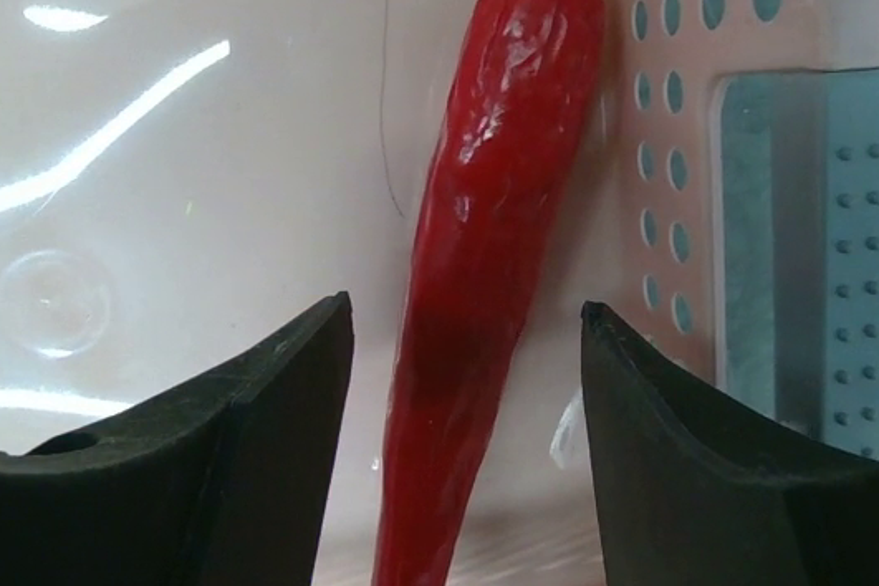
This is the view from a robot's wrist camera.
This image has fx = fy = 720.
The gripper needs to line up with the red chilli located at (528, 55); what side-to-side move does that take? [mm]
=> 13 mm right.
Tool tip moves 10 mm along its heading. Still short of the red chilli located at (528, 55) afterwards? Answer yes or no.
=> Yes.
